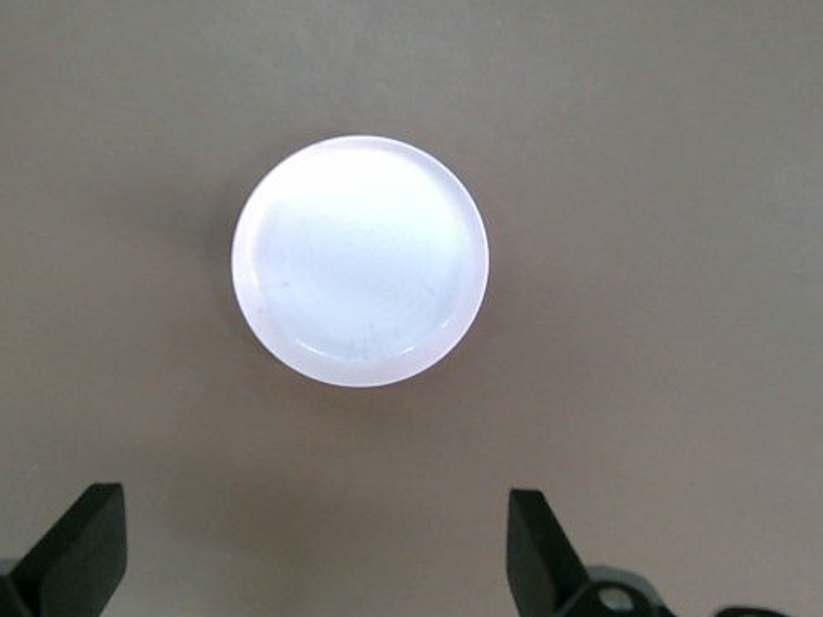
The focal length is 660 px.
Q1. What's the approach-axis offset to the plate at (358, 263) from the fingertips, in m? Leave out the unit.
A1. 0.327

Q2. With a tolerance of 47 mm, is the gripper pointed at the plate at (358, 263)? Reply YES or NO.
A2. YES

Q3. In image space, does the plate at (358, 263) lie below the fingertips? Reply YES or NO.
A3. NO

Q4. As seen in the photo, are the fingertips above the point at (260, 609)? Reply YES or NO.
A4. YES

